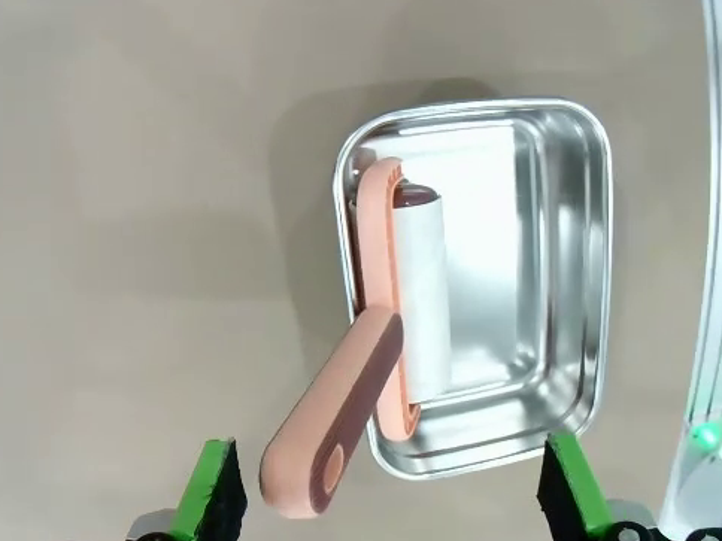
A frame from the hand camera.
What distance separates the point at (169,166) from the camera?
10 in
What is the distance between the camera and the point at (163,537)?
4 in
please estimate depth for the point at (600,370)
10 in
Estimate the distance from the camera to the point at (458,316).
12 in
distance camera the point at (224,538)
4 in
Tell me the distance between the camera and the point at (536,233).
11 in
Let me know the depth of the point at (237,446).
12 in
